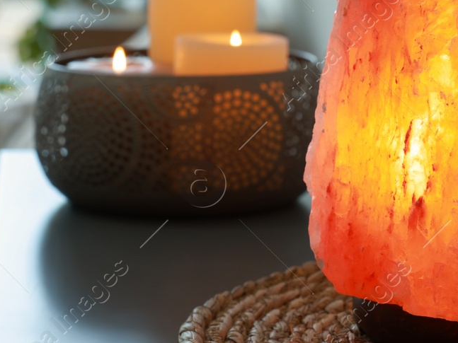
Prompt: How much extra distance from the camera does the metal candle holder bowl located at (175, 137) have compared with the himalayan salt lamp located at (457, 117)?
Response: About 10.4 in.

Prompt: How much extra distance from the camera does the spot at pixel (192, 107) have compared with the spot at pixel (348, 158)?
Response: About 9.8 in.

Prompt: Depth reading at the spot at pixel (361, 71)?
Response: 29.2 in or so.

Prompt: Distance between the himalayan salt lamp located at (457, 117) and the metal candle holder bowl located at (175, 137) please
Response: They're about 12.2 in apart.

Prompt: Give the depth of the spot at pixel (446, 32) relative to the camera.
Response: About 28.8 in from the camera.

